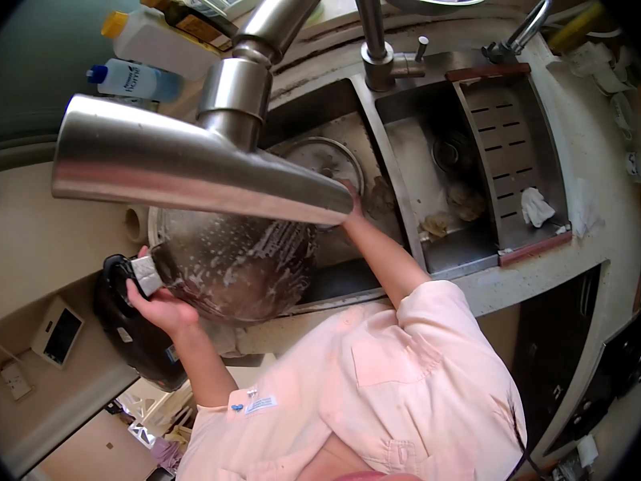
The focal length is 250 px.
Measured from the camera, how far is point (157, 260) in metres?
0.304

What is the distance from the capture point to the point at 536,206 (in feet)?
1.190

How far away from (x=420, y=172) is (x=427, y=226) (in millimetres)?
143

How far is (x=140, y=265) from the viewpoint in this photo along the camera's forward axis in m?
0.258

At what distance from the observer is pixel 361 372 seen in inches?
8.75

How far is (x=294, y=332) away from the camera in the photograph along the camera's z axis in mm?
517

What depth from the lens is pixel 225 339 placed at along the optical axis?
21.65 inches

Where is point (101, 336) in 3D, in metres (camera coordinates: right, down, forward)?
(-0.574, 0.252, 0.414)

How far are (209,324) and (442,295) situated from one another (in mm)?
510

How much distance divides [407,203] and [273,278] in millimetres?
253

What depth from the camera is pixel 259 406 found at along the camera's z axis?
228 mm

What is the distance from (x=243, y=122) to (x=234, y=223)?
0.259 metres

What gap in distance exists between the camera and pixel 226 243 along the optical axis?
0.312 meters

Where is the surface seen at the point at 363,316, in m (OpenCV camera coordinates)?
(0.071, 0.123, 0.383)

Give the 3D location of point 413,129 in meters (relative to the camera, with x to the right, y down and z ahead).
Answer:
(0.249, -0.295, 0.573)

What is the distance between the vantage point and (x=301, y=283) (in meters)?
0.421
